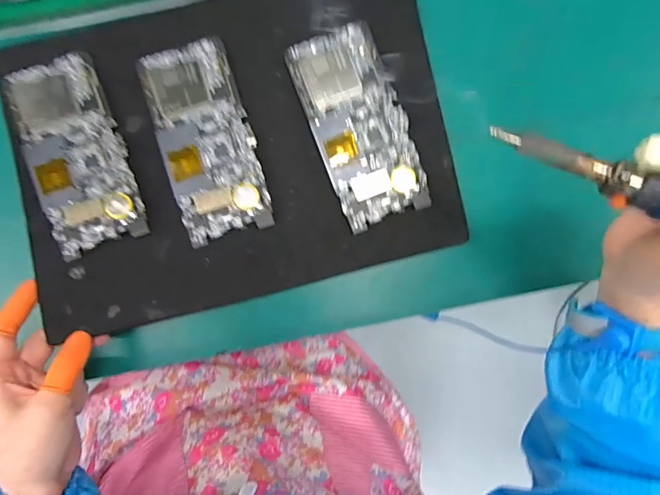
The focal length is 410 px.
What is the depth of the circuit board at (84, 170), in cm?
32.2
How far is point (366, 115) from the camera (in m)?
0.33
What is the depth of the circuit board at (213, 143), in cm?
33.2
